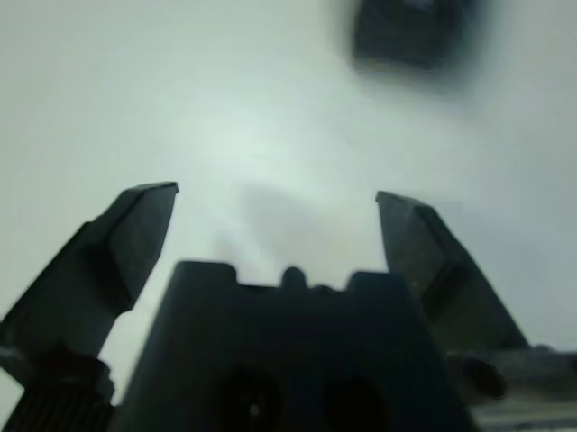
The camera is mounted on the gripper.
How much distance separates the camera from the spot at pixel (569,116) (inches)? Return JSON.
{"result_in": 4.8}
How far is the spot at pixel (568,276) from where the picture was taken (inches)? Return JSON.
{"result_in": 4.4}
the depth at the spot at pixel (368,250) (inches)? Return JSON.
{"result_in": 5.1}
